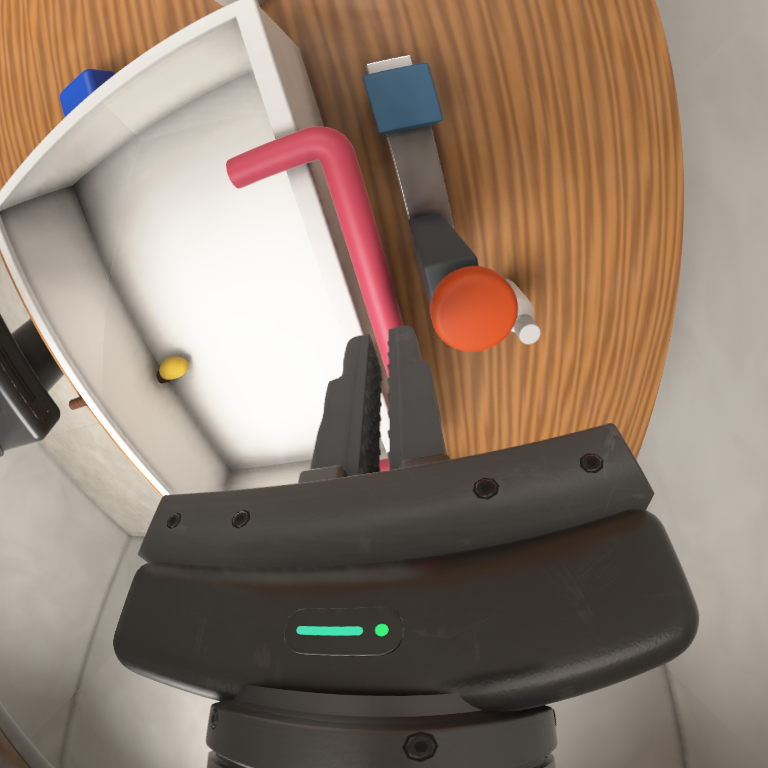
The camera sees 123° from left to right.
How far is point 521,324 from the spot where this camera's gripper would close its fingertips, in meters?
0.18

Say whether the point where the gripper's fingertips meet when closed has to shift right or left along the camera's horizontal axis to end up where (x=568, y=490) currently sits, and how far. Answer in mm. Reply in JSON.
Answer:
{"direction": "right", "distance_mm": 32}

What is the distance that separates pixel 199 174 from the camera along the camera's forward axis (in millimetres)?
271

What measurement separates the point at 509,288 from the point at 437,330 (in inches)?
1.61

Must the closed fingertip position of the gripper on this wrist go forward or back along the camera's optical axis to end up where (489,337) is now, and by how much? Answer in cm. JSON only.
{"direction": "forward", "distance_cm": 2.0}

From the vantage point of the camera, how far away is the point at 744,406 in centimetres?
61.5

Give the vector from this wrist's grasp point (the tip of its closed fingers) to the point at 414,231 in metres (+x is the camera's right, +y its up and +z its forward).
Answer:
(0.023, 0.100, 0.099)

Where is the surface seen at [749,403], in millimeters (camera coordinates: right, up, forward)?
(967, -52, 594)

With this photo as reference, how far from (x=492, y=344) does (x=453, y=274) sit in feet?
0.14

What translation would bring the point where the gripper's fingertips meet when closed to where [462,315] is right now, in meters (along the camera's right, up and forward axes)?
(0.037, 0.018, 0.013)

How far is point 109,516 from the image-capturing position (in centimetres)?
218.3

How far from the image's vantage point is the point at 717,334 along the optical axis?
696 mm

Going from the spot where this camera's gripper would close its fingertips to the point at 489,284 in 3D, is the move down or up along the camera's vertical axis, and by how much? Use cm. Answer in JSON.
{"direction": "up", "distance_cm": 3.2}

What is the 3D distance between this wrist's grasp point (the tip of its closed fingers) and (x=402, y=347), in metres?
0.02

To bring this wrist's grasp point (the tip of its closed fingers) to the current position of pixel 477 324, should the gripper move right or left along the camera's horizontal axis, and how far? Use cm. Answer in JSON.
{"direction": "right", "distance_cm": 4.5}

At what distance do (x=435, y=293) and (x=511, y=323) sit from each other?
0.04m

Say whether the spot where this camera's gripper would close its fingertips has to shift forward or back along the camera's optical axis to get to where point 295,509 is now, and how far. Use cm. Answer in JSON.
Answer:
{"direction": "back", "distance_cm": 8.6}

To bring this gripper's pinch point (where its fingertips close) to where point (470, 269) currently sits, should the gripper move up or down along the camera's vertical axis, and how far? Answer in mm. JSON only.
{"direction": "up", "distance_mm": 39}

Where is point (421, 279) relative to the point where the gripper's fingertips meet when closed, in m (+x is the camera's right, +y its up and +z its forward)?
(0.037, 0.091, 0.195)

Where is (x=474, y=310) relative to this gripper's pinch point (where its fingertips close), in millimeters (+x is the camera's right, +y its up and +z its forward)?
(43, 21, 11)
